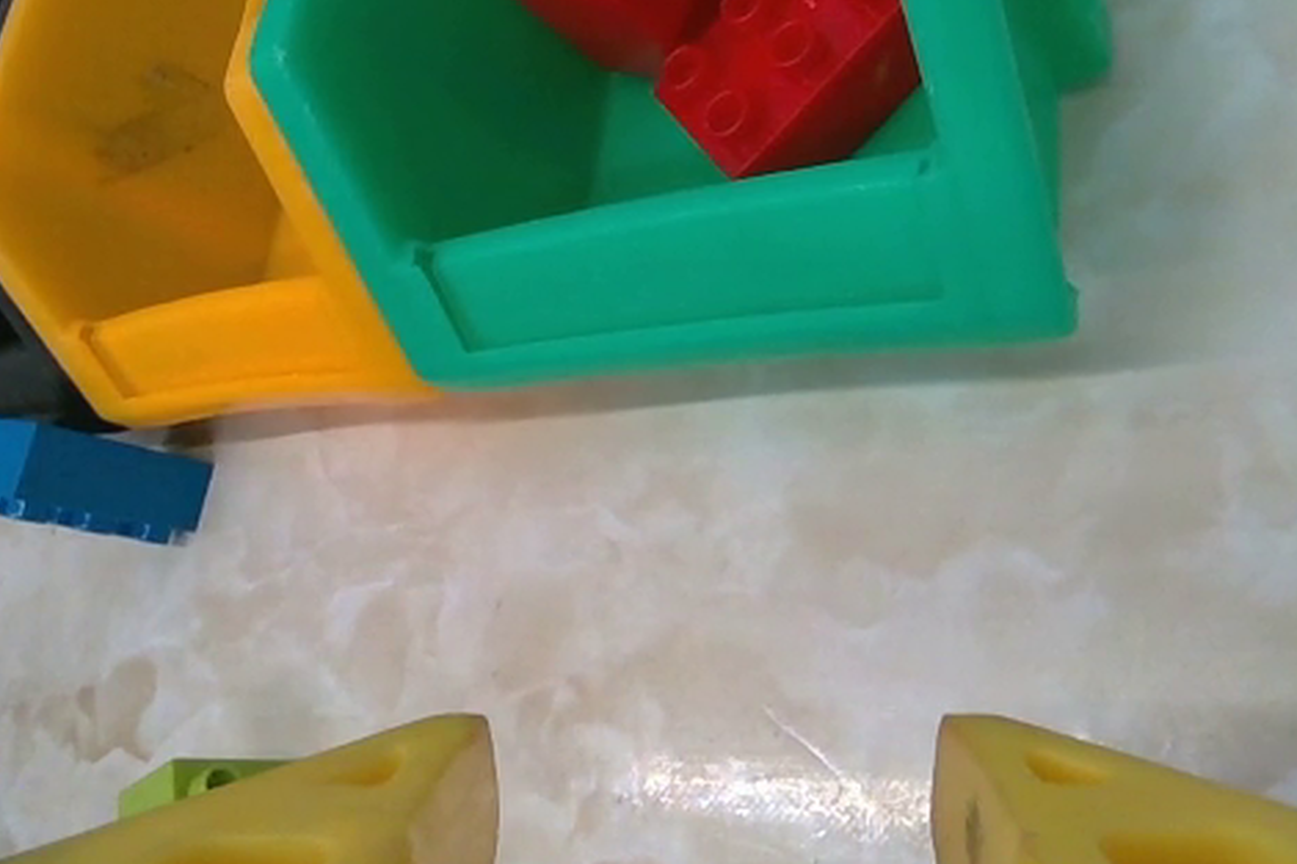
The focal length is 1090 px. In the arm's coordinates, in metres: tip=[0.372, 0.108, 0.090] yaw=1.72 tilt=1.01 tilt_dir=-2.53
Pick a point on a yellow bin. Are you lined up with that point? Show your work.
Yellow bin: pixel (147, 222)
Where the gripper would land if lowered vertically: (1039, 791)
Gap right in the picture ≈ -0.199 m
Gap up in the picture ≈ 0.139 m
Picture right, in the arm's axes = (cos(yaw), sin(yaw)) = (cos(1.72), sin(1.72)) = (-0.149, 0.989)
Picture up, in the arm's axes = (-sin(yaw), cos(yaw)) = (-0.989, -0.149)
Move = gap right · picture right + gap up · picture up = -0.199 · (-0.149, 0.989) + 0.139 · (-0.989, -0.149) = (-0.108, -0.218) m
Target = tip + move = (0.372, 0.108) + (-0.108, -0.218) = (0.264, -0.110) m
Length of the move = √((-0.108)² + (-0.218)²) = 0.243 m
Lined up (within 0.02 m)? 0.243 ≥ 0.02, so no
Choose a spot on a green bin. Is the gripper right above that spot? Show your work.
Green bin: pixel (539, 230)
Where the gripper would land if lowered vertically: (1039, 791)
Gap right in the picture ≈ -0.054 m
Gap up in the picture ≈ 0.085 m
Picture right, in the arm's axes = (cos(yaw), sin(yaw)) = (cos(1.72), sin(1.72)) = (-0.149, 0.989)
Picture up, in the arm's axes = (-sin(yaw), cos(yaw)) = (-0.989, -0.149)
Move = gap right · picture right + gap up · picture up = -0.054 · (-0.149, 0.989) + 0.085 · (-0.989, -0.149) = (-0.076, -0.066) m
Target = tip + move = (0.372, 0.108) + (-0.076, -0.066) = (0.296, 0.042) m
Length of the move = √((-0.076)² + (-0.066)²) = 0.101 m
Lined up (within 0.02 m)? 0.101 ≥ 0.02, so no
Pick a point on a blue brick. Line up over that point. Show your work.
Blue brick: pixel (31, 470)
Where the gripper would land if lowered vertically: (1039, 791)
Gap right in the picture ≈ -0.221 m
Gap up in the picture ≈ 0.076 m
Picture right, in the arm's axes = (cos(yaw), sin(yaw)) = (cos(1.72), sin(1.72)) = (-0.149, 0.989)
Picture up, in the arm's axes = (-sin(yaw), cos(yaw)) = (-0.989, -0.149)
Move = gap right · picture right + gap up · picture up = -0.221 · (-0.149, 0.989) + 0.076 · (-0.989, -0.149) = (-0.042, -0.230) m
Target = tip + move = (0.372, 0.108) + (-0.042, -0.230) = (0.330, -0.122) m
Length of the move = √((-0.042)² + (-0.230)²) = 0.234 m
Lined up before the move (within 0.02 m)? 0.234 ≥ 0.02, so no
